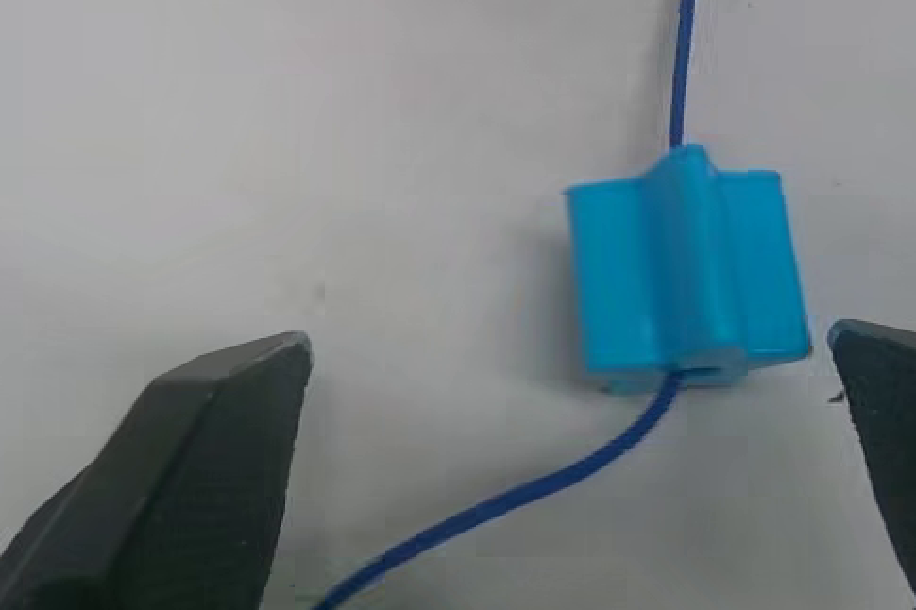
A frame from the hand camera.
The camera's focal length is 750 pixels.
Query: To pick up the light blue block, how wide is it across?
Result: 0.030 m.
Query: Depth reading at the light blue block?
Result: 0.097 m.
